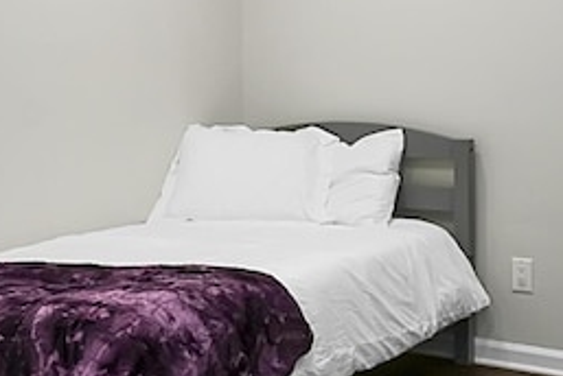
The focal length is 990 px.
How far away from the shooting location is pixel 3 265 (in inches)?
118

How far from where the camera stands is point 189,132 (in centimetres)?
424

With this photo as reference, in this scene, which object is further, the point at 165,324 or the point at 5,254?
the point at 5,254

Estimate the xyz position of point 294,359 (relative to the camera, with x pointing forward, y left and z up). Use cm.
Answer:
(287, -3, -49)

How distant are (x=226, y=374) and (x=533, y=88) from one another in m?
1.99

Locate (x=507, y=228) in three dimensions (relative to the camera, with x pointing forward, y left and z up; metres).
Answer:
(4.07, -0.90, -0.16)

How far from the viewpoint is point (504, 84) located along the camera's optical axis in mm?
4016

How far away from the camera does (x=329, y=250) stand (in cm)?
339

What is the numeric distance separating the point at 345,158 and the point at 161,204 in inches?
31.0

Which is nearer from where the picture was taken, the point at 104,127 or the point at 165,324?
the point at 165,324

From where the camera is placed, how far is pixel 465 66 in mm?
4100

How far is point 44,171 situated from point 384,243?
1305mm

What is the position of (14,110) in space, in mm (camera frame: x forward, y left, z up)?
(3598, 990, 287)

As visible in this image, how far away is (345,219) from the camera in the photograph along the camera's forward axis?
12.8 ft

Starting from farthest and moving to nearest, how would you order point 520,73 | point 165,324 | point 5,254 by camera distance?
point 520,73, point 5,254, point 165,324

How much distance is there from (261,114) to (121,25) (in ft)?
3.09

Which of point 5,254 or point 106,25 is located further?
point 106,25

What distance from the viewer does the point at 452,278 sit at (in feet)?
12.5

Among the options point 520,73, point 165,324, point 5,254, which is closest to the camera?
point 165,324

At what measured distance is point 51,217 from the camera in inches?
149

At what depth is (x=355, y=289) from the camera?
3.27 meters

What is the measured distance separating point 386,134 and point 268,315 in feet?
4.98

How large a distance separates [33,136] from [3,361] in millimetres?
1410
